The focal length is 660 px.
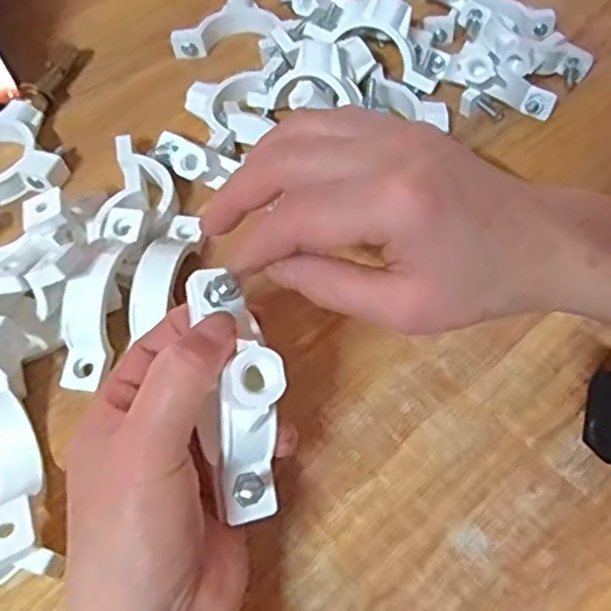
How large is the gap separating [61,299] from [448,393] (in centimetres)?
18.3

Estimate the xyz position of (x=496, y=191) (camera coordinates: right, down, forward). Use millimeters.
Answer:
(66, -39, 220)

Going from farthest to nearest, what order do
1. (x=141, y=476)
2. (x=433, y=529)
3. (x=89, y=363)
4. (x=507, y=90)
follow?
1. (x=507, y=90)
2. (x=89, y=363)
3. (x=433, y=529)
4. (x=141, y=476)

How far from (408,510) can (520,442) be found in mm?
59

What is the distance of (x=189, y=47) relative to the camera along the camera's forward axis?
0.430 metres

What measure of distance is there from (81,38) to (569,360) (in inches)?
14.98

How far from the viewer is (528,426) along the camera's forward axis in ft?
0.990

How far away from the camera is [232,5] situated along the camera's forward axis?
43.9 cm

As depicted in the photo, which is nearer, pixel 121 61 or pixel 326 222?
pixel 326 222

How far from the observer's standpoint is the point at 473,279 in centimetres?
21.8

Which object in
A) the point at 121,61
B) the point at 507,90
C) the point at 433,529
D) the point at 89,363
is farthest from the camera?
the point at 121,61

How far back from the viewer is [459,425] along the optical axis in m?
0.305

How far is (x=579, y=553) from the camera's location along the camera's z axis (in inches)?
10.91

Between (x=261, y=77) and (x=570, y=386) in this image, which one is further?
(x=261, y=77)

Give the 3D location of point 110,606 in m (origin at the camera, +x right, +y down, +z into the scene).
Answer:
(-0.054, 0.083, 0.206)

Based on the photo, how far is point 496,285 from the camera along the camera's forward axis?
222 mm

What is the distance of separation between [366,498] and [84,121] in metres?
0.285

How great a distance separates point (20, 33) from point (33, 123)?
0.367 ft

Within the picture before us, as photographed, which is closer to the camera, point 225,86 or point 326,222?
point 326,222

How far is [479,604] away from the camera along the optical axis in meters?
0.272

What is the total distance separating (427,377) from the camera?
31.7 centimetres

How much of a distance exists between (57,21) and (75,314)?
26.7 centimetres

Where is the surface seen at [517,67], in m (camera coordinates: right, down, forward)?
(0.128, -0.143, 0.374)
